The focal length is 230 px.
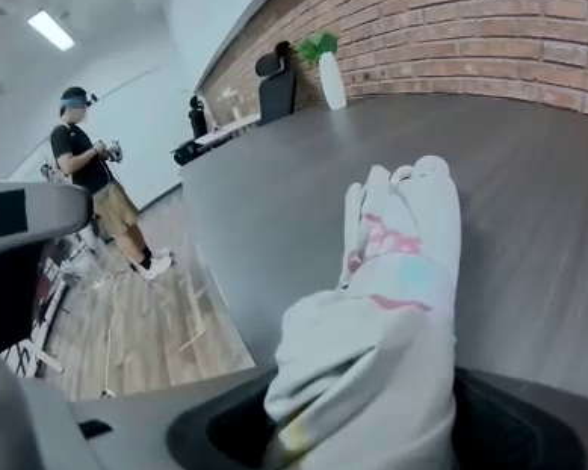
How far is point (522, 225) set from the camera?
0.123 m

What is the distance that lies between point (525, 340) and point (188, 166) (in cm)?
105.1

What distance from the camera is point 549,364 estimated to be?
5.6cm

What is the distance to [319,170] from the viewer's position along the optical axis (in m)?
0.340

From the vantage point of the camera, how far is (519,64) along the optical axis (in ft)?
1.106

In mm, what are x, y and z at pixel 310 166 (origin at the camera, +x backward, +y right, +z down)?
(-364, 24, -108)

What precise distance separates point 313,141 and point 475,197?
38.9 centimetres

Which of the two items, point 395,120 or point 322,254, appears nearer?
point 322,254

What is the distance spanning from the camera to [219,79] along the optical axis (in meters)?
2.580

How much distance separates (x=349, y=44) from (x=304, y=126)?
1.756 feet

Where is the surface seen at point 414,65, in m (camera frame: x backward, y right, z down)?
(-0.631, 0.375, -0.611)

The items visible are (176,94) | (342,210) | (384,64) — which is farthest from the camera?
(176,94)

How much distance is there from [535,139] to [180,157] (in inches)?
146.86

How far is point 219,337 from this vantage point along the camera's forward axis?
47.61 inches

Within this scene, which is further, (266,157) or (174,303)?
(174,303)

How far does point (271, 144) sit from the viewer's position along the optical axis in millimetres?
624

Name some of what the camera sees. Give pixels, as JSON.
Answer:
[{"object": "umbrella", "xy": [384, 278]}]

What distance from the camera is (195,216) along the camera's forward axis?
0.390 meters
